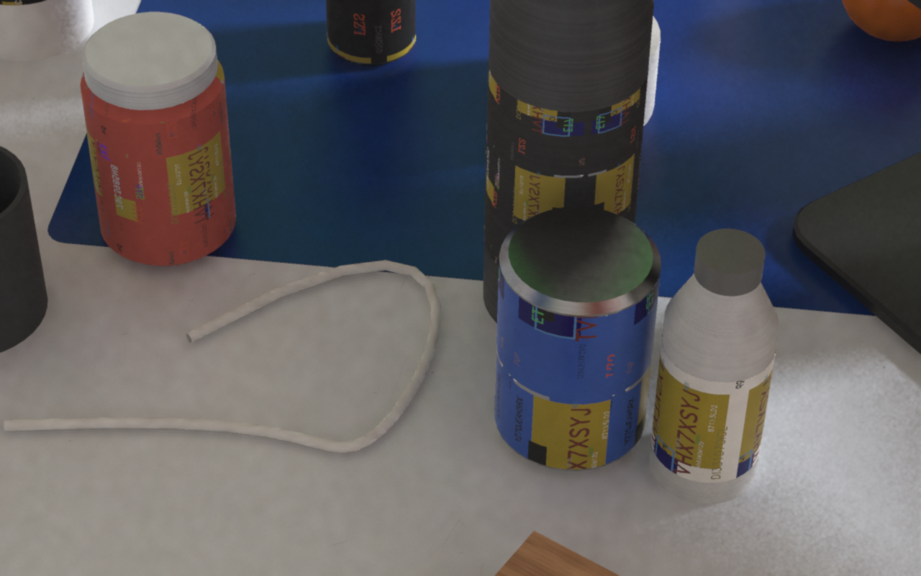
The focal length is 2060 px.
Q1. Tell me the distance between the camera and the bottle @ (714, 373). Use a full sentence.
A1. The z-distance from the camera to the bottle @ (714, 373) is 91.7 cm.

Q2. Camera distance of the can @ (575, 337)? Use a full sentence.
A2. Relative to the camera, the can @ (575, 337) sits at a depth of 92.5 cm.

Q3. Give the depth of the spot at pixel (227, 517) relative to the camera. Use a full sentence.
A3. The spot at pixel (227, 517) appears at a camera distance of 96.6 cm.

